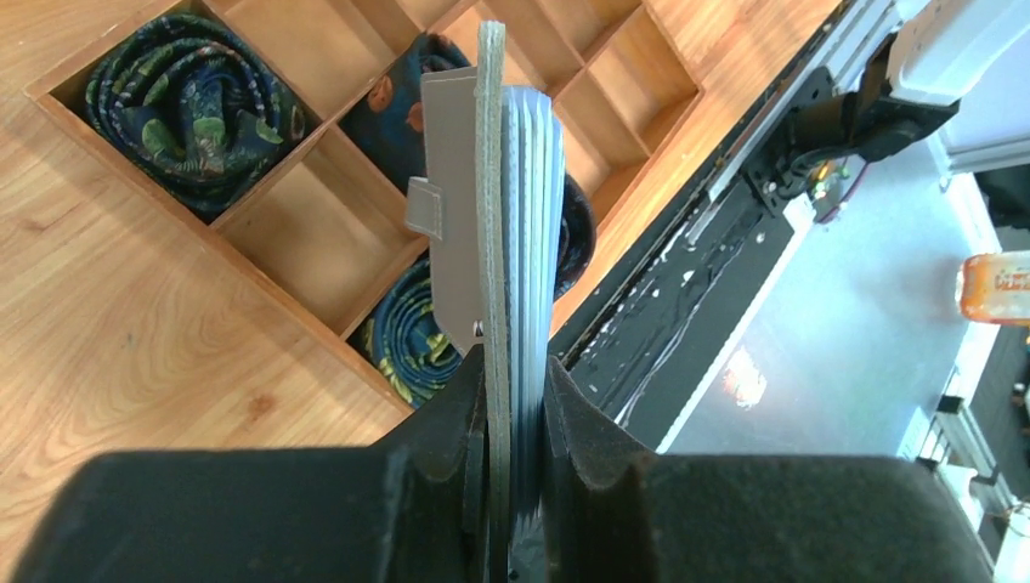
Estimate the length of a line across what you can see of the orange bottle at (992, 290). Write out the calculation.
Real size ≈ 9.6 cm
Endpoints: (992, 254), (992, 322)
Size in the image = 322 − 254 = 68 px
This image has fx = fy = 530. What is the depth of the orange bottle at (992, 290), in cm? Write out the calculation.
Depth = focal length × real size / size in the image = 530 × 9.6 / 68 = 74.8 cm
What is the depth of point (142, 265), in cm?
27.8
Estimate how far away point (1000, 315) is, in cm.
72.6
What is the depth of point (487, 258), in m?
0.099
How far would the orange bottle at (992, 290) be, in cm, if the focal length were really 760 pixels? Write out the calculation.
Depth = focal length × real size / size in the image = 760 × 9.6 / 68 = 107.3 cm
